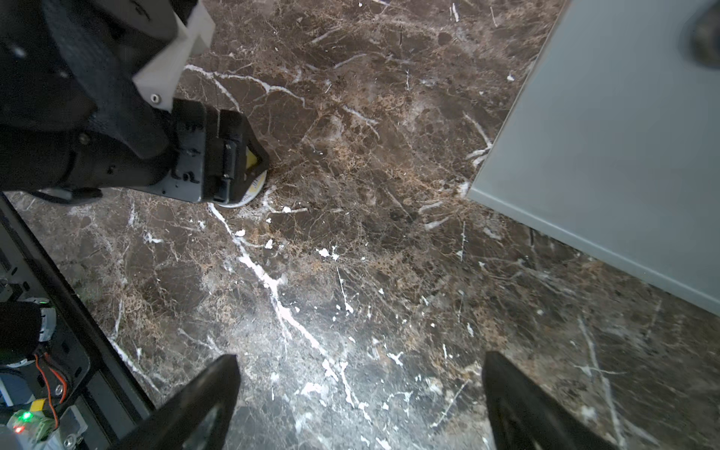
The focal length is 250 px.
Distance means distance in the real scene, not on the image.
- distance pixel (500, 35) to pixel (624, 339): 0.286 m
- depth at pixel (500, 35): 0.270 m
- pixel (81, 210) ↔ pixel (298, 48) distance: 0.358 m
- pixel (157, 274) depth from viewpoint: 0.292 m
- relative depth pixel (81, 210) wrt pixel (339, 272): 0.095 m
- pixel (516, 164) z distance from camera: 0.162 m
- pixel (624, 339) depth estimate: 0.189 m
